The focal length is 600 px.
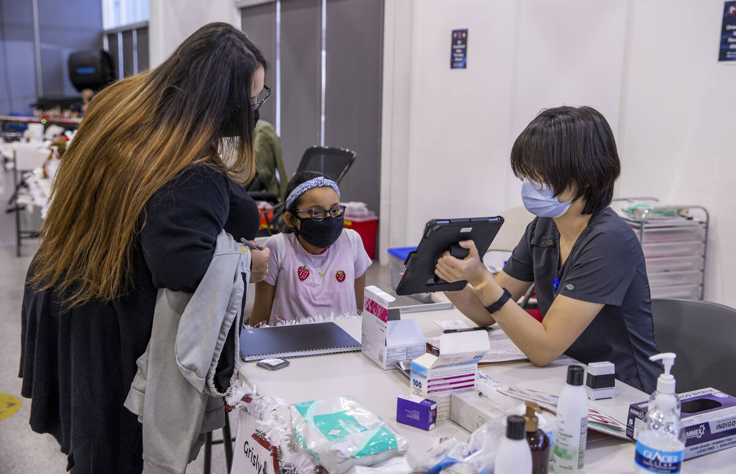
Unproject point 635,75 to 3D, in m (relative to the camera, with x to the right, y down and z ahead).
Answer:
(1.78, -1.08, 4.03)

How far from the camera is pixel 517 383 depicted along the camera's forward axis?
152 centimetres

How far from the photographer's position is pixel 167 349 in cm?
142

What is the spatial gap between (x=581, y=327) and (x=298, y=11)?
6.52 metres

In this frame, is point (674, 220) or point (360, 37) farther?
point (360, 37)

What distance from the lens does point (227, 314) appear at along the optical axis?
4.64 feet

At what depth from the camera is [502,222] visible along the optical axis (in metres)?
1.58

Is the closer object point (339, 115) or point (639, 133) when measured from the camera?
point (639, 133)

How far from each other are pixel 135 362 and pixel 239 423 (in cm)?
29

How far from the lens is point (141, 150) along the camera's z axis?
4.49 feet

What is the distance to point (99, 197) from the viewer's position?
54.8 inches

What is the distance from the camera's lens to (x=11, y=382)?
3.34 metres

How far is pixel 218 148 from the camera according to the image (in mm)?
1479

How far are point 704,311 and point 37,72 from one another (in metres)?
13.7

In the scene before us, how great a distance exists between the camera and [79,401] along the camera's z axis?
4.75ft

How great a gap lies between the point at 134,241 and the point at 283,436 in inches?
22.2

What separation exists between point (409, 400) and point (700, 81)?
334 centimetres

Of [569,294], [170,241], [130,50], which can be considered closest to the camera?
[170,241]

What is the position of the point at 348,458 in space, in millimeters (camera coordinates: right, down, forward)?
(-33, 385, 1047)

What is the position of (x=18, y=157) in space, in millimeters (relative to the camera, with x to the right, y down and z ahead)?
(-3798, -867, 6566)

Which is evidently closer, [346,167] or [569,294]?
[569,294]

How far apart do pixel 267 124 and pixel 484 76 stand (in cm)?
207

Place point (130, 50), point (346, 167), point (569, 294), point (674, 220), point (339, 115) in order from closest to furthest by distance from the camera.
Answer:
point (569, 294) → point (674, 220) → point (346, 167) → point (339, 115) → point (130, 50)
